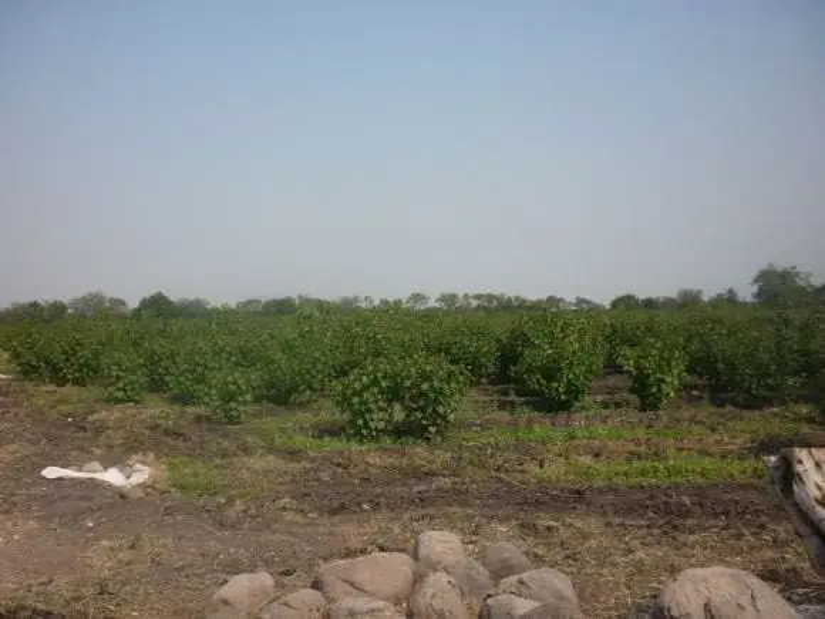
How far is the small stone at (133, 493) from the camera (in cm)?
1037.5
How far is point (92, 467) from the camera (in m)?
11.81
